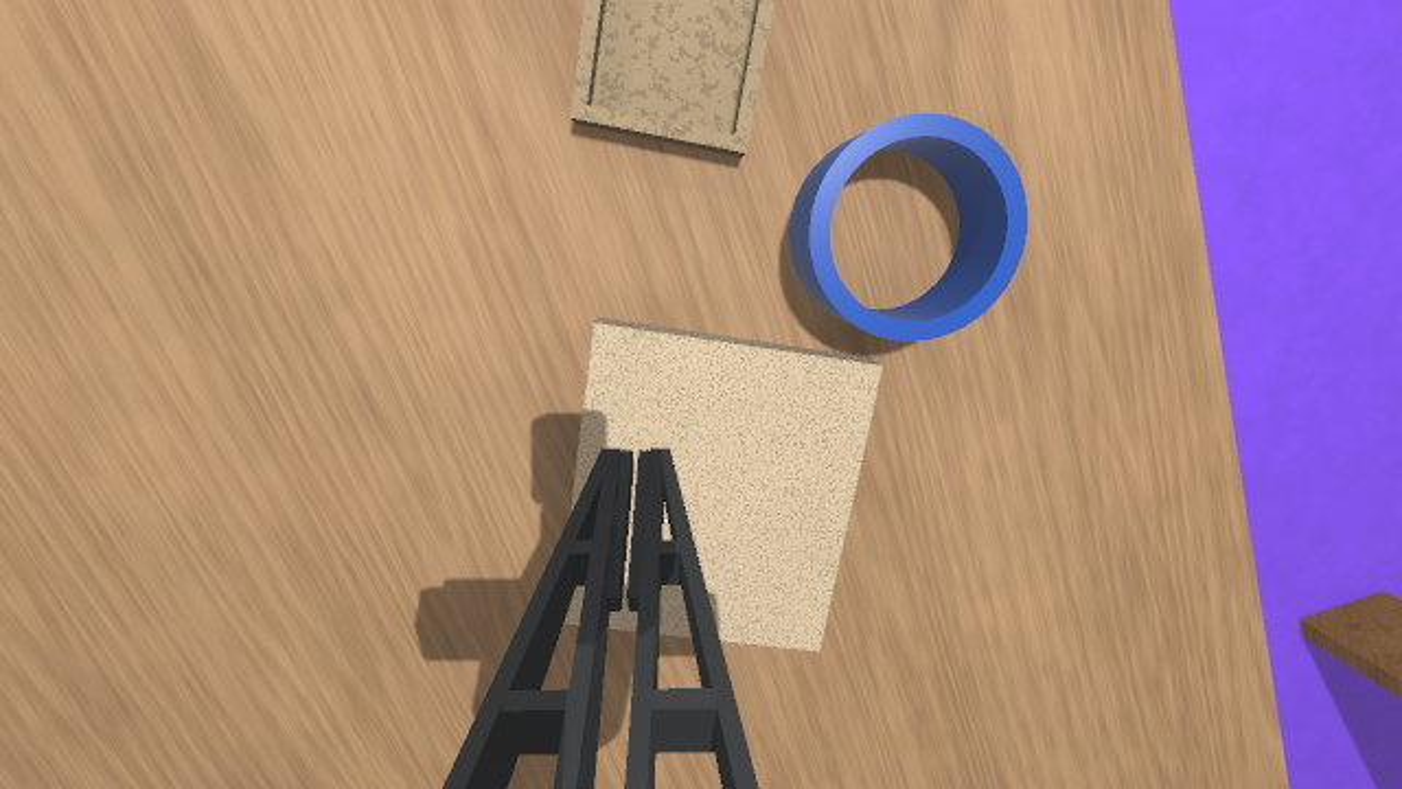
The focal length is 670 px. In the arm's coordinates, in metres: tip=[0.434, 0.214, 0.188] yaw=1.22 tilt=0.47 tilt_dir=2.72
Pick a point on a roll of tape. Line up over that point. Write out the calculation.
Roll of tape: pixel (978, 237)
Where the gripper would land: (656, 308)
Error right in the image ≈ 0.150 m
Error up in the image ≈ 0.035 m
Image right, in the arm's axes = (cos(yaw), sin(yaw)) = (cos(1.22), sin(1.22)) = (0.344, 0.939)
Image up, in the arm's axes = (-sin(yaw), cos(yaw)) = (-0.939, 0.344)
Move = error right × image right + error up × image up = 0.150 × (0.344, 0.939) + 0.035 × (-0.939, 0.344) = (0.019, 0.153) m
Goal = tip + move = (0.434, 0.214) + (0.019, 0.153) = (0.453, 0.367) m
Distance to move = √(0.019² + 0.153²) = 0.154 m
Lined up before moving (within 0.02 m)? 0.154 ≥ 0.02, so no
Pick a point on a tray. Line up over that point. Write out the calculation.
Tray: pixel (673, 69)
Where the gripper would land: (656, 308)
Error right in the image ≈ 0.009 m
Error up in the image ≈ 0.109 m
Image right, in the arm's axes = (cos(yaw), sin(yaw)) = (cos(1.22), sin(1.22)) = (0.344, 0.939)
Image up, in the arm's axes = (-sin(yaw), cos(yaw)) = (-0.939, 0.344)
Move = error right × image right + error up × image up = 0.009 × (0.344, 0.939) + 0.109 × (-0.939, 0.344) = (-0.099, 0.046) m
Goal = tip + move = (0.434, 0.214) + (-0.099, 0.046) = (0.335, 0.260) m
Distance to move = √((-0.099)² + 0.046²) = 0.109 m
Lined up before moving (within 0.02 m)? 0.109 ≥ 0.02, so no
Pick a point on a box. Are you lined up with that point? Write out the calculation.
Box: pixel (737, 467)
Where the gripper would land: (656, 308)
Error right in the image ≈ 0.040 m
Error up in the image ≈ -0.076 m
Image right, in the arm's axes = (cos(yaw), sin(yaw)) = (cos(1.22), sin(1.22)) = (0.344, 0.939)
Image up, in the arm's axes = (-sin(yaw), cos(yaw)) = (-0.939, 0.344)
Move = error right × image right + error up × image up = 0.040 × (0.344, 0.939) + (-0.076) × (-0.939, 0.344) = (0.085, 0.011) m
Goal = tip + move = (0.434, 0.214) + (0.085, 0.011) = (0.519, 0.225) m
Distance to move = √(0.085² + 0.011²) = 0.086 m
Lined up (within 0.02 m)? 0.086 ≥ 0.02, so no
